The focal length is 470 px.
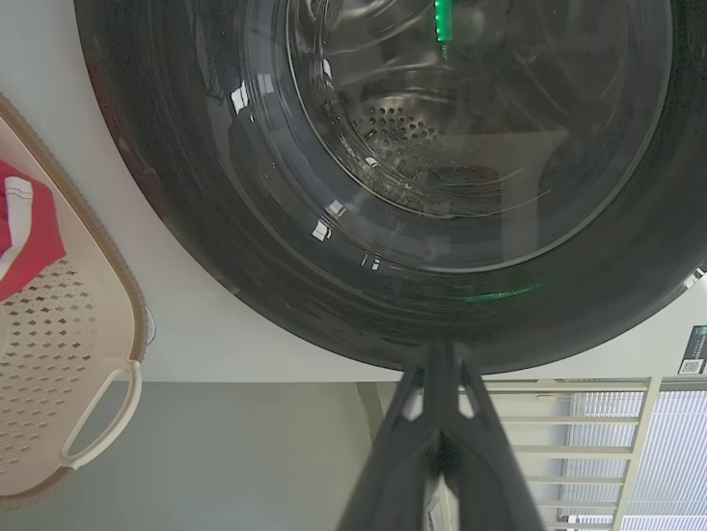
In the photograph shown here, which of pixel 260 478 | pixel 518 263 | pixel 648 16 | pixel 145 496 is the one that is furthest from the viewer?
pixel 260 478

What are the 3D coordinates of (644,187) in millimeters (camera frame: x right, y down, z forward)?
(231, -64, 345)

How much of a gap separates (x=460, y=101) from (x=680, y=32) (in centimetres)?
16.9

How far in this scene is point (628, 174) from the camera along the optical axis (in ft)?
1.150

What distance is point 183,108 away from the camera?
376 mm

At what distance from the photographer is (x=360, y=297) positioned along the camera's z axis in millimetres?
431

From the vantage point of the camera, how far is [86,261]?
492mm

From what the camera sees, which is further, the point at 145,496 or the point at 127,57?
the point at 145,496

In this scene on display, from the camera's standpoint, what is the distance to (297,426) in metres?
1.242

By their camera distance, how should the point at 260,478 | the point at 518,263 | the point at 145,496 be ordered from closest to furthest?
the point at 518,263 < the point at 145,496 < the point at 260,478

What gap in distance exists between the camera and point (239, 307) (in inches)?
20.02

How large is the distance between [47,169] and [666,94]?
0.496m

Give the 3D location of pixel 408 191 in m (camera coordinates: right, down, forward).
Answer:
(0.053, -0.067, 0.440)

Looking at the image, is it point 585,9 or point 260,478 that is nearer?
point 585,9

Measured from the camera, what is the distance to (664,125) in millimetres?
328

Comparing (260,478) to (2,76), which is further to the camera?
(260,478)

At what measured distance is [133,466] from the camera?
0.696m

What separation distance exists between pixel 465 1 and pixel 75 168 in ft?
1.173

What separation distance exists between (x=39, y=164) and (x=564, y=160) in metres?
0.433

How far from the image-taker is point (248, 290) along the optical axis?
0.431 m

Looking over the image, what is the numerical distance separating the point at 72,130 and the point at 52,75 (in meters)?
0.043

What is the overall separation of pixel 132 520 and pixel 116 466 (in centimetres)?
8.7

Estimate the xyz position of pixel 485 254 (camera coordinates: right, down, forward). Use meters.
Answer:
(0.121, -0.010, 0.417)
